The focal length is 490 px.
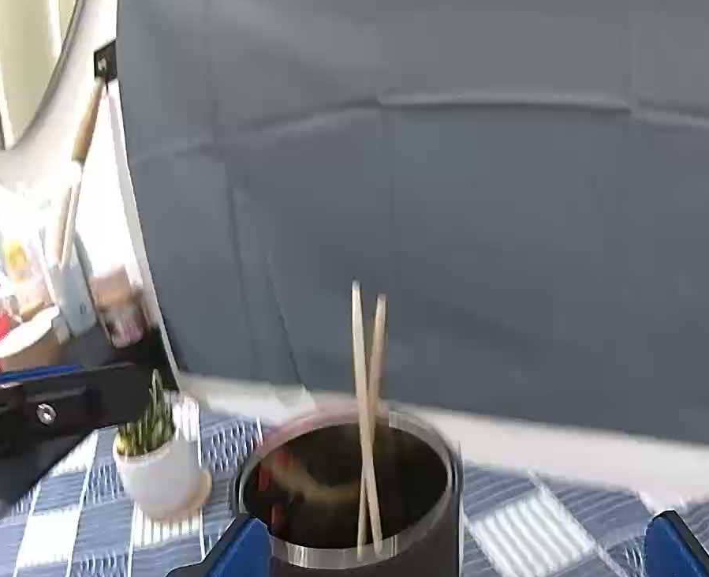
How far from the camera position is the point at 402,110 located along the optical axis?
410mm

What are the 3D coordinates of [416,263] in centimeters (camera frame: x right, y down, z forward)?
(5.7, -2.4, 45.4)

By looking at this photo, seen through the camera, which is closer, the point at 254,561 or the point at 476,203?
the point at 254,561

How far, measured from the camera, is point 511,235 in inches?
15.83

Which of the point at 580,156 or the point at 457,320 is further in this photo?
the point at 457,320

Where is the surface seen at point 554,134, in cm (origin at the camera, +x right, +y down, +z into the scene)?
(15.3, -13.1, 35.7)

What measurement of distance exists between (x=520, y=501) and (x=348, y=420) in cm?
21.3

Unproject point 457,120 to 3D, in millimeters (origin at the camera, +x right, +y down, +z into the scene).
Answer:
(81, -145, 390)

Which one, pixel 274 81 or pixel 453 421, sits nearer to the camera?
pixel 274 81

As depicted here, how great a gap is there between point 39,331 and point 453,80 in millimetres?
584

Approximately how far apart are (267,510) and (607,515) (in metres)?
0.285

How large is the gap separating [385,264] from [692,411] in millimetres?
331

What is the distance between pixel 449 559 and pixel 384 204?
0.331 metres

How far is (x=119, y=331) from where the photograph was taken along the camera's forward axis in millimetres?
644

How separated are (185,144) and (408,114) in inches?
11.06

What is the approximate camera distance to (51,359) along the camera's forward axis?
0.570m

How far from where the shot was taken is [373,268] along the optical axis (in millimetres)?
479

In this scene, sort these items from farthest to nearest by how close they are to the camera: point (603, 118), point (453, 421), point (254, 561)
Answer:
point (453, 421) → point (603, 118) → point (254, 561)

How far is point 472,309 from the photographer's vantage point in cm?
44.5

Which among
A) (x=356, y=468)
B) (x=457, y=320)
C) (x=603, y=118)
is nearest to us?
(x=356, y=468)

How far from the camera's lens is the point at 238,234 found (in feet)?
1.792

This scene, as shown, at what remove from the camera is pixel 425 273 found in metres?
0.454

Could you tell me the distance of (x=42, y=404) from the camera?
4.49 inches
